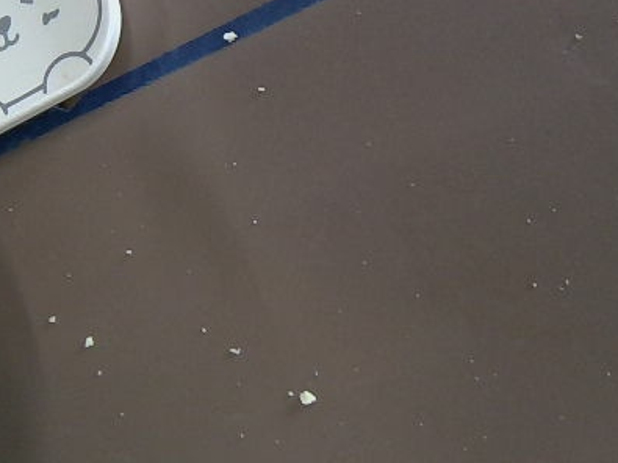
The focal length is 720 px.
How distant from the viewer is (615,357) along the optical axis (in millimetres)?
264

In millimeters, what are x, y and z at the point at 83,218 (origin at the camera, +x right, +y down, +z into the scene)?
(-109, -7, 351)

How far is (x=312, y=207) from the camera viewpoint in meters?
0.31

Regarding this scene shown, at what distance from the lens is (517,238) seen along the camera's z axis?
0.28 meters

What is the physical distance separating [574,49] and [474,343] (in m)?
0.12

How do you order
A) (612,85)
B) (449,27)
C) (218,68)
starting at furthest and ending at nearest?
(218,68) > (449,27) > (612,85)

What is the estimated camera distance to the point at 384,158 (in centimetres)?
29.3

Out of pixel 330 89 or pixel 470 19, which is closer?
pixel 470 19

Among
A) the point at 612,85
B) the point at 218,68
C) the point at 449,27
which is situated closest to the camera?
the point at 612,85

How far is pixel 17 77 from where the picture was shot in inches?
14.13

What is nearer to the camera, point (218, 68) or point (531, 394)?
point (531, 394)

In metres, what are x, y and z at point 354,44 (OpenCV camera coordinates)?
(0.019, -0.077, 0.295)

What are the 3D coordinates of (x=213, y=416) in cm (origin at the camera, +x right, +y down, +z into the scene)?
(-4.3, 8.3, 32.8)

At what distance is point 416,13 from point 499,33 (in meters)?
0.03

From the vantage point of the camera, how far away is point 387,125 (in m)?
0.29

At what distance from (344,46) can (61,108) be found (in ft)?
0.48

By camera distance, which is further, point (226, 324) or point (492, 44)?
point (226, 324)

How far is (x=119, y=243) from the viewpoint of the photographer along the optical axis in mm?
344

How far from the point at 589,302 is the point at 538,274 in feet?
0.07

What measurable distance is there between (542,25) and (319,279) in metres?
0.13

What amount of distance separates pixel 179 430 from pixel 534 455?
15.6 centimetres

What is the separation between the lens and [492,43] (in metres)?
0.27

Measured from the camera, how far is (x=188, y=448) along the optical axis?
1.096ft
